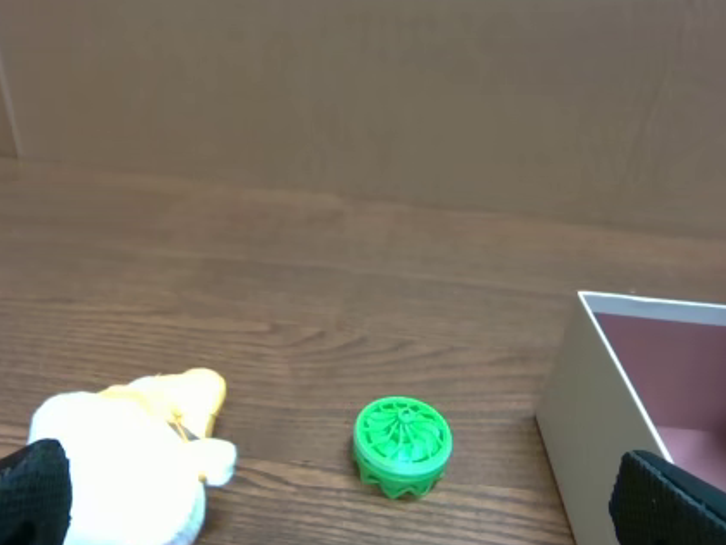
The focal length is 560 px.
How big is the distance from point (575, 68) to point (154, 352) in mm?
455

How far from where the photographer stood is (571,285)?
49.7 centimetres

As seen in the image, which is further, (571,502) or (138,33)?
(138,33)

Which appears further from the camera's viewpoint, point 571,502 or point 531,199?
point 531,199

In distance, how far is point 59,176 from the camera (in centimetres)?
59.5

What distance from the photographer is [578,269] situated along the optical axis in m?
0.524

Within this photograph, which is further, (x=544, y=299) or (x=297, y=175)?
(x=297, y=175)

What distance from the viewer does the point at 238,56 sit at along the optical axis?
0.550m

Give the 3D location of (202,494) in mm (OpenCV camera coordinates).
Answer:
(-67, 93, 231)

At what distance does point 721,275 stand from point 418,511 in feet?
1.388

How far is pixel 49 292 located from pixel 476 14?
1.439 feet

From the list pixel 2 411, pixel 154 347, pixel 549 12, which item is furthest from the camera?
pixel 549 12

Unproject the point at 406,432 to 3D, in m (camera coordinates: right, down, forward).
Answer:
(0.022, 0.084, 0.295)

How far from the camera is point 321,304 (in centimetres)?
43.5

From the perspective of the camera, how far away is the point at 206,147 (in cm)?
60.1

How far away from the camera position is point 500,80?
54.8 centimetres

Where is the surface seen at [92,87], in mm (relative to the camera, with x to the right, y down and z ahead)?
(-284, -194, 575)

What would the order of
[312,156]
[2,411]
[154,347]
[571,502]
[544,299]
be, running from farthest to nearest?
[312,156], [544,299], [154,347], [2,411], [571,502]

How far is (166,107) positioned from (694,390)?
20.92 inches

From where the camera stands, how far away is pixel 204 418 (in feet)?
0.925

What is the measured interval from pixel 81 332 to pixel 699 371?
39.1 cm

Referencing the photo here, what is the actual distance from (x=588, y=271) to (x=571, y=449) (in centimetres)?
26.8

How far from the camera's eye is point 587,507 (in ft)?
0.876
